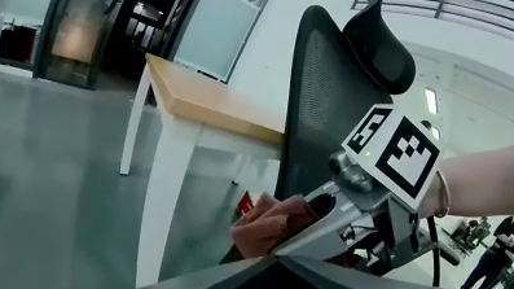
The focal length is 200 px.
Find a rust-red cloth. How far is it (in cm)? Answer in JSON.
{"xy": [275, 219], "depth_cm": 17.9}
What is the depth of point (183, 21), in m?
2.00
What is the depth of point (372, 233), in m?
0.18
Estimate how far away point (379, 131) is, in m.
0.15
